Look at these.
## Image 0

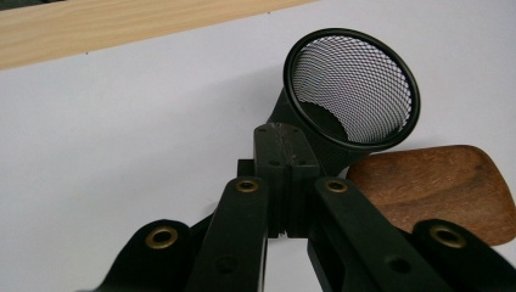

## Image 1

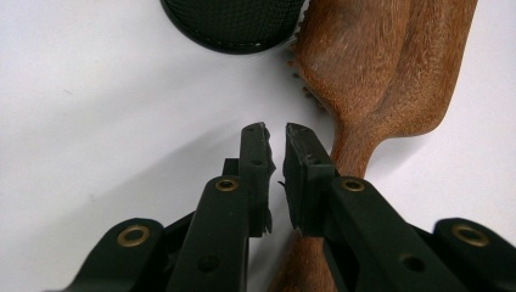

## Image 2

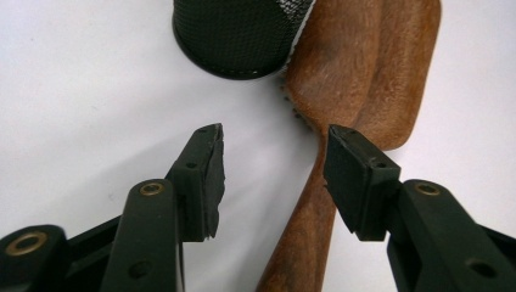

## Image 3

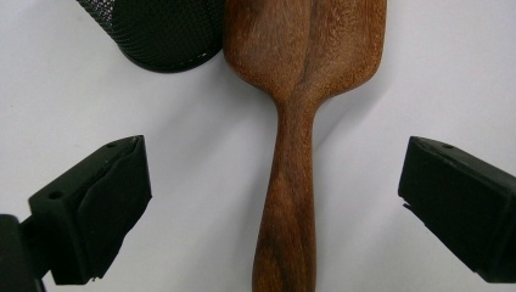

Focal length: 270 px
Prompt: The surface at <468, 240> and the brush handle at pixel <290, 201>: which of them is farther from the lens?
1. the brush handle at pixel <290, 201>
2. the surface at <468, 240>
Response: 1. the brush handle at pixel <290, 201>

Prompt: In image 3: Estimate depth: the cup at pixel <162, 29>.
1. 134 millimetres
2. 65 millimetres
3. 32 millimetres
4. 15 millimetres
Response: 1. 134 millimetres

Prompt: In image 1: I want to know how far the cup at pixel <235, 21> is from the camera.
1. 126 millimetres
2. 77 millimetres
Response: 1. 126 millimetres

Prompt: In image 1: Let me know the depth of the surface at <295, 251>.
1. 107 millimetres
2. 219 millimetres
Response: 1. 107 millimetres

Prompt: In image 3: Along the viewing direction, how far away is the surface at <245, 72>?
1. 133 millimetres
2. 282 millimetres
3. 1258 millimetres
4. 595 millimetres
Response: 1. 133 millimetres

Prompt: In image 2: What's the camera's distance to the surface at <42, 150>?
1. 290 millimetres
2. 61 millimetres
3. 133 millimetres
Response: 3. 133 millimetres

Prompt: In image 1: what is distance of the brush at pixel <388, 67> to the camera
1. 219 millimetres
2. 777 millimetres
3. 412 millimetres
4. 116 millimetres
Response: 4. 116 millimetres

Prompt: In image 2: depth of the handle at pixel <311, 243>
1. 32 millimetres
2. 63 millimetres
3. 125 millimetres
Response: 3. 125 millimetres

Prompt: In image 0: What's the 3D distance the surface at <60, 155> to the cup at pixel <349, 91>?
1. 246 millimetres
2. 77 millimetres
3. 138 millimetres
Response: 1. 246 millimetres

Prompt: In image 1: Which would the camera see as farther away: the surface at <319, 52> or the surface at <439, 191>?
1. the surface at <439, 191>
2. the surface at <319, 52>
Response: 1. the surface at <439, 191>

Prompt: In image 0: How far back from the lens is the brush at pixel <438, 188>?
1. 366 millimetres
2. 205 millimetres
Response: 2. 205 millimetres

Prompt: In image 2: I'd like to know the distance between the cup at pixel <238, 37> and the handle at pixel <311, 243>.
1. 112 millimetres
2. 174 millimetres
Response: 1. 112 millimetres

